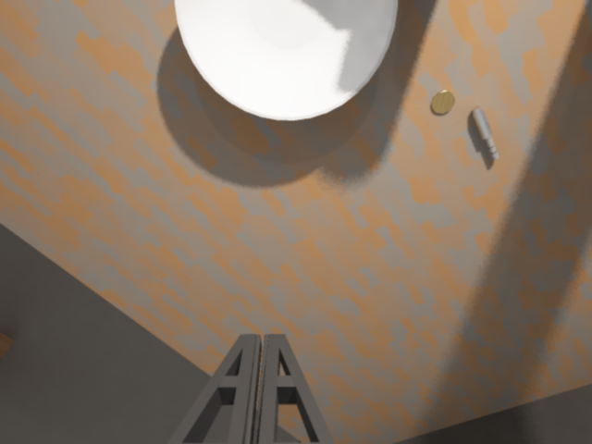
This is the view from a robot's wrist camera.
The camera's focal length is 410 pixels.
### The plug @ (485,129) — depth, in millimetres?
395 mm

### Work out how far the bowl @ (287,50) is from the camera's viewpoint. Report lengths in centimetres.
36 cm

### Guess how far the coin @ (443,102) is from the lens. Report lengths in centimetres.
39 cm

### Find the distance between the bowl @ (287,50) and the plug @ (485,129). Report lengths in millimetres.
205 mm

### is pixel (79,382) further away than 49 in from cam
yes

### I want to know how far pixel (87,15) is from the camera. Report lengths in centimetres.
35 cm

